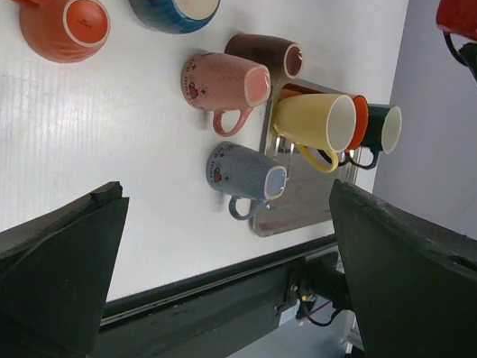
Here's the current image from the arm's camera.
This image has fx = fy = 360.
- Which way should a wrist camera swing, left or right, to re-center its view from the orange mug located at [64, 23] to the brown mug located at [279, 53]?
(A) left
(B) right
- B
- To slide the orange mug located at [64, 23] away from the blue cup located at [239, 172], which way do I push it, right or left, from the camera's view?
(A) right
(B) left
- B
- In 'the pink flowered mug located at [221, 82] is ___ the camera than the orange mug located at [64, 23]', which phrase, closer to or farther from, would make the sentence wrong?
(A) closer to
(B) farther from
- A
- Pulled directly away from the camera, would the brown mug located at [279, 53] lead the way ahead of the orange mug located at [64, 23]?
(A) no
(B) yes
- B
